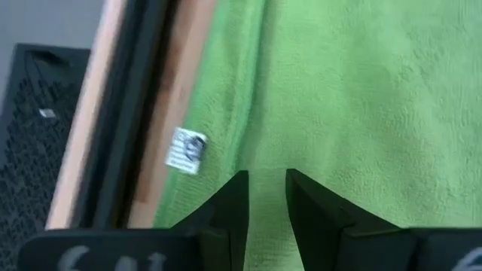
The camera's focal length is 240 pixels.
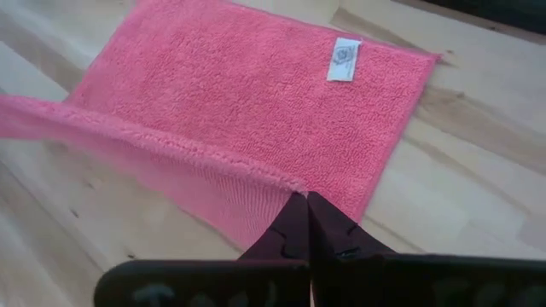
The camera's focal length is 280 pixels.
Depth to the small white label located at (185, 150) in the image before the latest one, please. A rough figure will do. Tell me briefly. Estimated at 13 centimetres.
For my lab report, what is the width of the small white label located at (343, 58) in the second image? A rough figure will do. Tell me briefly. About 2 centimetres.
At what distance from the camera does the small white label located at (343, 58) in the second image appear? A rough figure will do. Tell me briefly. I'd estimate 23 centimetres.
